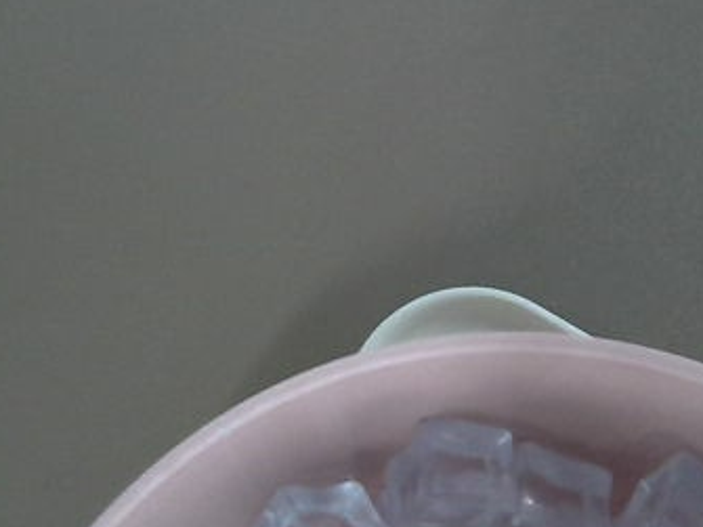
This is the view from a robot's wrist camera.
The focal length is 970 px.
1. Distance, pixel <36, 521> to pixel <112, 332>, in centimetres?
Approximately 6.0 centimetres.
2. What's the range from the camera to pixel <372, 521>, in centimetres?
20.9 centimetres or so.
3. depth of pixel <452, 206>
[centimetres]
Approximately 29.3 centimetres.
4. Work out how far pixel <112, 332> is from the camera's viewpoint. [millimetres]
Somewhere near 306 millimetres.
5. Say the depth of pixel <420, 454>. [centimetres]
The camera is 21.0 centimetres from pixel <420, 454>.
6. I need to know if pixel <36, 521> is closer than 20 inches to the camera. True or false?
true
